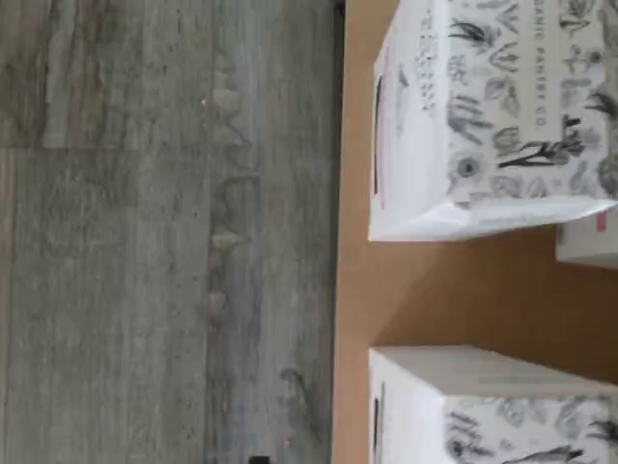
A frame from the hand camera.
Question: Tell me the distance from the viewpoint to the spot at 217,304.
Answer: 444 mm.

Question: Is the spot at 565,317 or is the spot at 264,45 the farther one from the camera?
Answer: The spot at 264,45.

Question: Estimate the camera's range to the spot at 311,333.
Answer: 449 mm.

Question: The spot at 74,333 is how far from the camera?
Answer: 434 mm.

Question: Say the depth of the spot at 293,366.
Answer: 446 mm.

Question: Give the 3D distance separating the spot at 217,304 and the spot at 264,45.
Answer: 206 mm.

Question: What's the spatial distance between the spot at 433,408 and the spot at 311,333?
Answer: 245 mm.

